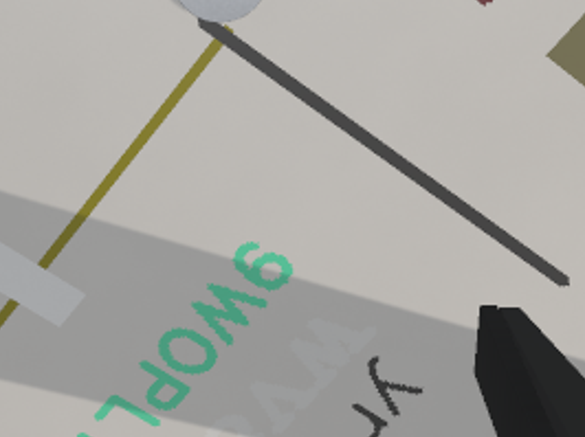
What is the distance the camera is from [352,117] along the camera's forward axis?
241 millimetres

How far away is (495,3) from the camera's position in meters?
0.232

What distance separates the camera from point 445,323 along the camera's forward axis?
26.8 centimetres

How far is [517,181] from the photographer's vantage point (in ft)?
0.826

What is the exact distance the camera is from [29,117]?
0.234 meters

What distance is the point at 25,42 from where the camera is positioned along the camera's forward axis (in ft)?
0.742

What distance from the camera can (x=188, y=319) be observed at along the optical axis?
26.1cm
